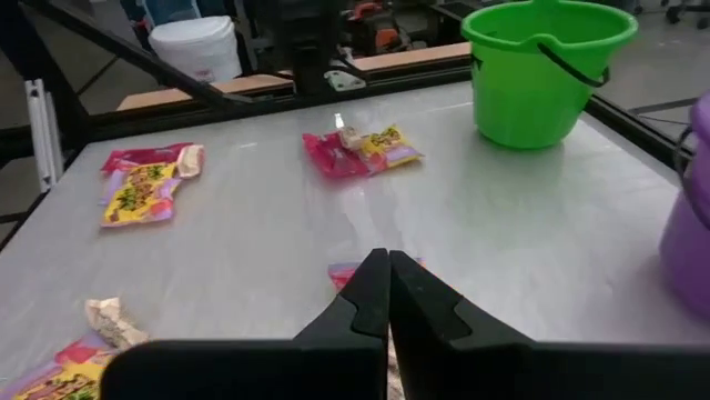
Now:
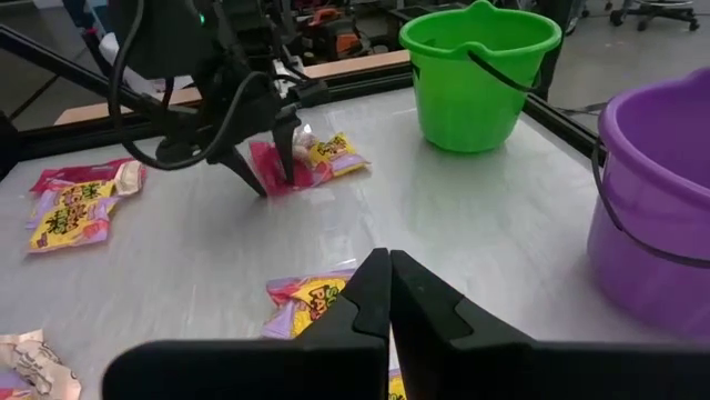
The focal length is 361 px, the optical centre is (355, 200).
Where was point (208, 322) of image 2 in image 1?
[270, 301]
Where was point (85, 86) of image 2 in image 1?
[150, 72]
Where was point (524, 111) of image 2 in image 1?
[585, 108]
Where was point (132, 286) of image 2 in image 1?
[197, 262]
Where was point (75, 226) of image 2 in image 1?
[143, 204]
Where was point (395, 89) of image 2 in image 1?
[446, 83]
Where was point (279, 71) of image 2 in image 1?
[332, 62]
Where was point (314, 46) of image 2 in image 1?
[353, 40]
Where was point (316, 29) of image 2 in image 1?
[355, 24]
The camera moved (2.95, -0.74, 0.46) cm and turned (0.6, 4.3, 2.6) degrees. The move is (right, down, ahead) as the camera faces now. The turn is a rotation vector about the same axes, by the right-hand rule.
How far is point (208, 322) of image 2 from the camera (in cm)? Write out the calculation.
Same point in image 1: (270, 301)
Lens distortion: small
Corrected for the turn = (270, 301) rotated by (-0.6, -4.3, -2.6) degrees = (245, 312)
Parallax in x = 245 - 208 = 37 px
Pixels from centre = 245 - 355 = -110 px
Depth = (focal length · move right - pixels from centre · move ahead) / parallax = (361 · 2.95 - (-110) · 0.46) / 37 = (1064.95 - (-50.6)) / 37 = 1115.55 / 37 = 30.1 cm
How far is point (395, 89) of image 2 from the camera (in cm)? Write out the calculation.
Same point in image 1: (446, 83)
Lens distortion: small
Corrected for the turn = (446, 83) rotated by (-0.6, -4.3, -2.6) degrees = (412, 86)
Parallax in x = 412 - 395 = 17 px
Pixels from centre = 412 - 355 = 57 px
Depth = (focal length · move right - pixels from centre · move ahead) / parallax = (361 · 2.95 - 57 · 0.46) / 17 = (1064.95 - 26.22) / 17 = 1038.73 / 17 = 61.1 cm
